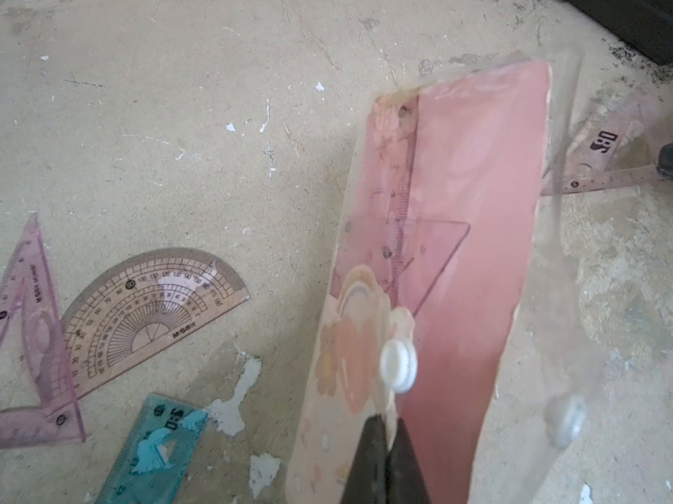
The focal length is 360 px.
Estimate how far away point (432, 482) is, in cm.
9.5
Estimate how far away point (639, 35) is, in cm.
29.4
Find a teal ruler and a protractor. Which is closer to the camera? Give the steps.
Teal ruler: at (145, 475), depth ≈ 15.3 cm
Protractor: at (160, 294), depth ≈ 18.9 cm
Compare the depths: 15.3 < 18.9
Closer to the camera: teal ruler
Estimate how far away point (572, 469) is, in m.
0.161
